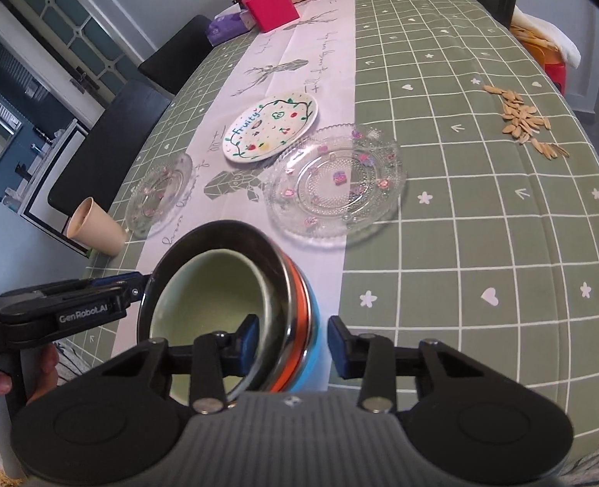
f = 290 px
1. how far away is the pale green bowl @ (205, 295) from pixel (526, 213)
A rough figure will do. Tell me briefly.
Close to 27cm.
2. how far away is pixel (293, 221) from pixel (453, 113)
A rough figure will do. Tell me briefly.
Close to 23cm.
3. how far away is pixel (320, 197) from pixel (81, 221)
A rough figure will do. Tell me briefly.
Close to 39cm.
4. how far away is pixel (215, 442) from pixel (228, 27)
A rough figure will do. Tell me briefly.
Close to 104cm.
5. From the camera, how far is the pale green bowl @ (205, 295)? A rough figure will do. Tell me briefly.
Around 18cm.
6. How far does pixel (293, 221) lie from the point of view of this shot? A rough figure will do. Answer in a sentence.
Pixel (293, 221) sits about 29cm away.
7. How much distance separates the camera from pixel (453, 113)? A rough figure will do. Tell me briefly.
Approximately 28cm.
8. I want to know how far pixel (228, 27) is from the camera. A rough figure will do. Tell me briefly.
Maybe 73cm.
